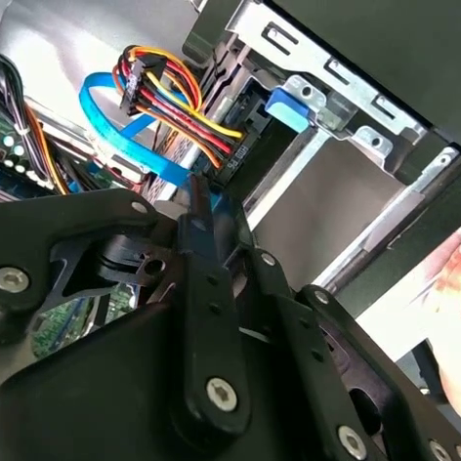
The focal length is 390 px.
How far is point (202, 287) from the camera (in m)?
0.090
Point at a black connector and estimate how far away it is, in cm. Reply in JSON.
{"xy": [150, 62], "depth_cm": 15.0}
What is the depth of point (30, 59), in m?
0.284
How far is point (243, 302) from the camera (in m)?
0.115
